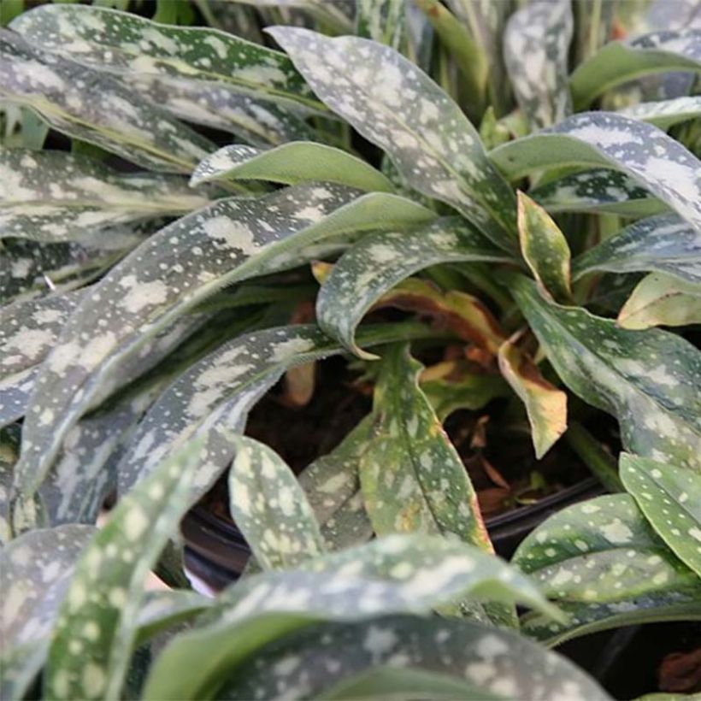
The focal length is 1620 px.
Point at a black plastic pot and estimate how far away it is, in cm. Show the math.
Position in the image: (233, 552)
Edges: (185, 552), (599, 491)
Span in pixels = √((599 - 185)² + (552 - 491)²) = 418 px
Actual span ≈ 16.7 cm
Depth = focal length · actual span / span in pixels = 1620 · 16.7 / 418 = 64.7 cm
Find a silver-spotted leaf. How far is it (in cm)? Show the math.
Position in the image: (407, 123)
Edges: (275, 27), (515, 222)
Span in pixels = √((515 - 275)² + (222 - 27)²) = 309 px
Actual span ≈ 11.5 cm
Depth = focal length · actual span / span in pixels = 1620 · 11.5 / 309 = 60.3 cm
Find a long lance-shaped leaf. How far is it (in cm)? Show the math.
Position in the image: (182, 286)
Edges: (25, 427), (384, 194)
Span in pixels = √((384 - 25)² + (427 - 194)²) = 428 px
Actual span ≈ 15.0 cm
Depth = focal length · actual span / span in pixels = 1620 · 15.0 / 428 = 56.8 cm
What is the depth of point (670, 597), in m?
0.553
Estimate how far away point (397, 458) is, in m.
0.605
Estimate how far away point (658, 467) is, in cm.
54.1
